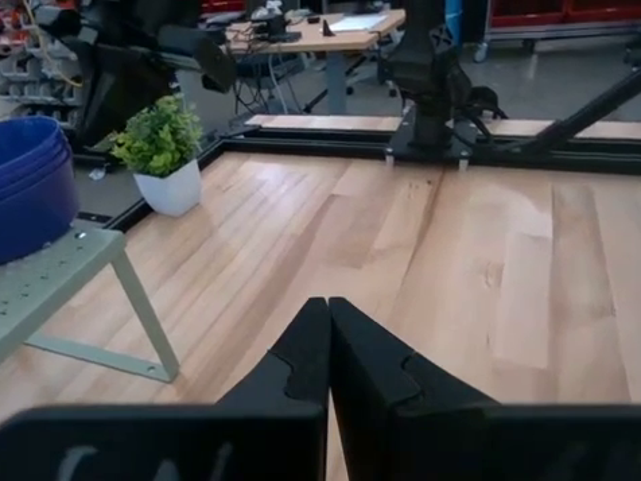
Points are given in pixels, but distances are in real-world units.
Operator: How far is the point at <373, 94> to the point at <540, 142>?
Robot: roughly 2829 mm
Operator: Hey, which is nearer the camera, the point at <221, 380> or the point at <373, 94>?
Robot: Pretty sure it's the point at <221, 380>.
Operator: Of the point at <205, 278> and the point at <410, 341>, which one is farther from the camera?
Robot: The point at <205, 278> is more distant.
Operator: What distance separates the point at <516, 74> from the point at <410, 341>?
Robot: It comes to 3985 mm.
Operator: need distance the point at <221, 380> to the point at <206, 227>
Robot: I'd say 266 mm.
